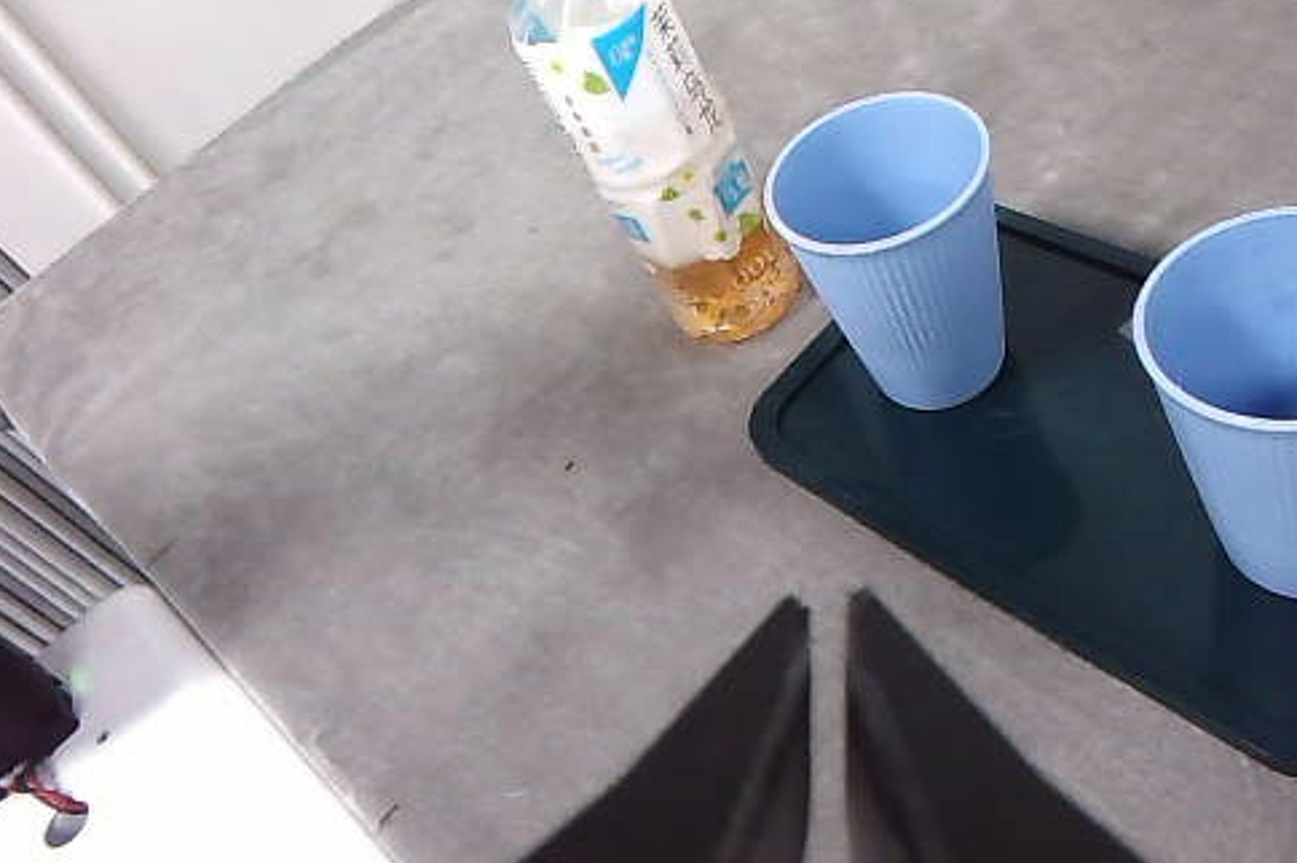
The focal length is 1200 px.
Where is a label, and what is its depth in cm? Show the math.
Pixel: (625, 87)
Opposite edges: (581, 157), (708, 82)
Size in the image = sqrt((708 - 581)**2 + (157 - 82)**2) = 147 px
Physical size ~ 5.6 cm
Depth = focal length * physical size / size in the image = 1200 * 5.6 / 147 = 45.7 cm
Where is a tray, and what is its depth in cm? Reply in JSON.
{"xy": [1043, 494], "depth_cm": 43.9}
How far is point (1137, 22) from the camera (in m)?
0.605
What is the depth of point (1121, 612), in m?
0.401
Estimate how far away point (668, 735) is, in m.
0.092
